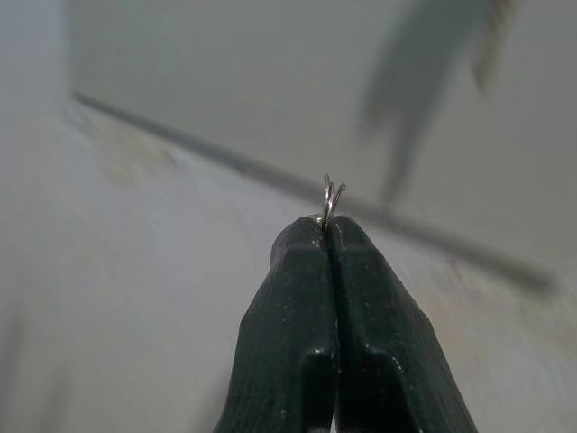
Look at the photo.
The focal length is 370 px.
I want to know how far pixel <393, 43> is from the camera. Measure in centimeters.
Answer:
12.6 centimeters
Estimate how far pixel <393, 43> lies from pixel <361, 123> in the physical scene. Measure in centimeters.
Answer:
2.9 centimeters
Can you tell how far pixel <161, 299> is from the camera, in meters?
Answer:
0.255 meters
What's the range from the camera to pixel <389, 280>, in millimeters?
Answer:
70 millimeters
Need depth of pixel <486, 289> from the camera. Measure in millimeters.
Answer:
138 millimeters
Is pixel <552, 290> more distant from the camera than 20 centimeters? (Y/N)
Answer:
N
